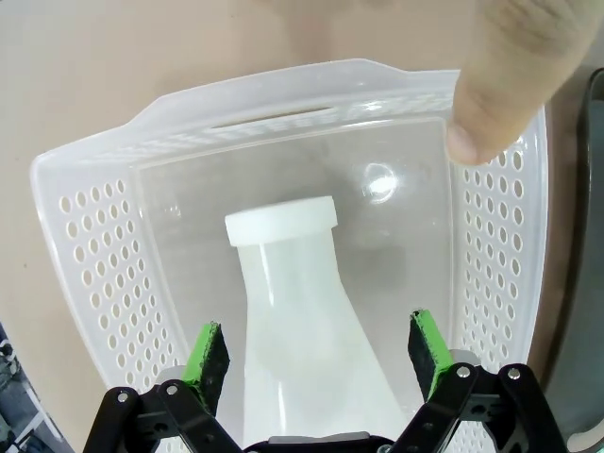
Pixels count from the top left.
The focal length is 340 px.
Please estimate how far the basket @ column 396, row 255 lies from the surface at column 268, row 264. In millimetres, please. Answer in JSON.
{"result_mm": 87}
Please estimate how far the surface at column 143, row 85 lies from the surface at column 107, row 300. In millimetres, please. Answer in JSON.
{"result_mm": 121}
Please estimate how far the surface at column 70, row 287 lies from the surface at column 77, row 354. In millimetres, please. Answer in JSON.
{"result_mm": 148}
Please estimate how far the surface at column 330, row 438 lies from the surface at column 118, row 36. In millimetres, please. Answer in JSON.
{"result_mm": 225}
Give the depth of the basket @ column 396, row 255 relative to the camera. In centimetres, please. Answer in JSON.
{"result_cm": 19.3}
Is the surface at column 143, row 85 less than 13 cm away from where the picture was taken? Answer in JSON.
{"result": false}
